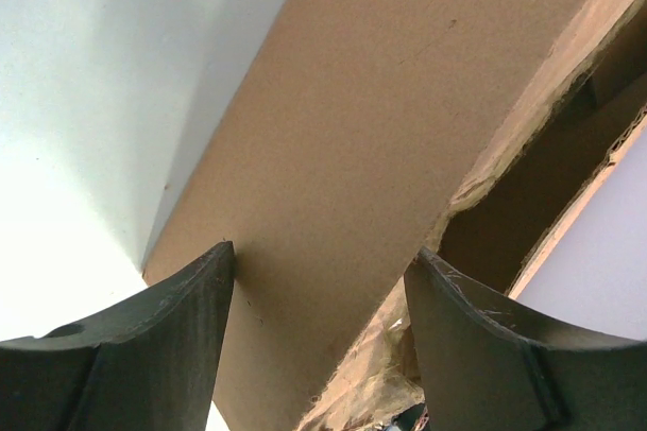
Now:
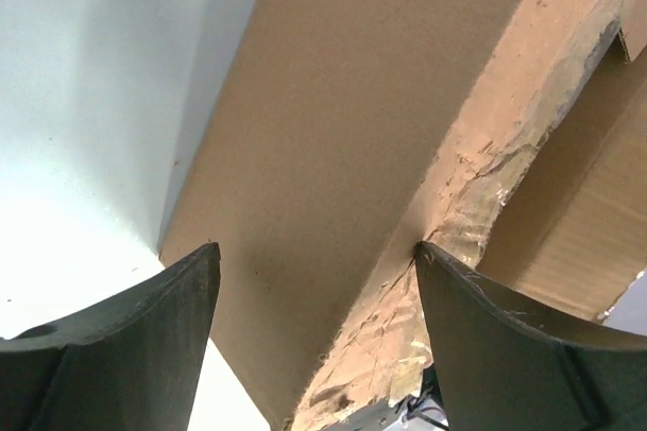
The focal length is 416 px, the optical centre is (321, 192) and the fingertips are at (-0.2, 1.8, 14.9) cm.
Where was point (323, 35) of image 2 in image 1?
[338, 68]
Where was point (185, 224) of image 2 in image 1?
[177, 240]
